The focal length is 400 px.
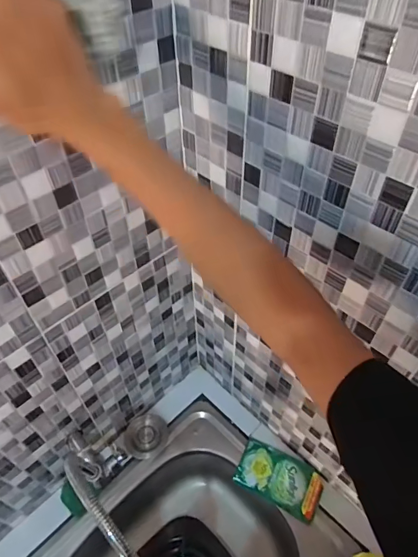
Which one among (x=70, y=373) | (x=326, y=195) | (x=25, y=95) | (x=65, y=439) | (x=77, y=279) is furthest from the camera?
(x=65, y=439)

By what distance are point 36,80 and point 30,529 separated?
72.3cm

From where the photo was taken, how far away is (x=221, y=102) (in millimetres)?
404

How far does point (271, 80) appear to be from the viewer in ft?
1.14

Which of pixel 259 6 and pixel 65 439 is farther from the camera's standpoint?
pixel 65 439

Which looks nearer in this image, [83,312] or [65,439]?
[83,312]

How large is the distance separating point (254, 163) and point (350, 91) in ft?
0.43

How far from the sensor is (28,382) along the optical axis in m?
0.52

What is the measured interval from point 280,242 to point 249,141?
11.8 cm

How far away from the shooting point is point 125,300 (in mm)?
574

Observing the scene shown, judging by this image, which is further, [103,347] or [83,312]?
[103,347]

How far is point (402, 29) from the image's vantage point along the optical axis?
10.09 inches

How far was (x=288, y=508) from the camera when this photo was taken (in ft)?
2.31

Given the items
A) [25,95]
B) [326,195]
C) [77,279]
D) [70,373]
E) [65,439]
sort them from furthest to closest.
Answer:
[65,439], [70,373], [77,279], [326,195], [25,95]

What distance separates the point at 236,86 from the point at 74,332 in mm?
362

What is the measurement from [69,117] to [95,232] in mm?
171

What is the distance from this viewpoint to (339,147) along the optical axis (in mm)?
336

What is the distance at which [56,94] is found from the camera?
30.2 centimetres

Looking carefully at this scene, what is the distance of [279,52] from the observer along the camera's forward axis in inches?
12.90

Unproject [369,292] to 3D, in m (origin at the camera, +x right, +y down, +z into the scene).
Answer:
(0.162, 0.015, 0.399)

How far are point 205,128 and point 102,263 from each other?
8.04 inches

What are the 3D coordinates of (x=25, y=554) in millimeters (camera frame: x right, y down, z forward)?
(-311, 467, 665)

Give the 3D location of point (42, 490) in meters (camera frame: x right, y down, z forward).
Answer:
(-0.287, 0.365, 0.679)
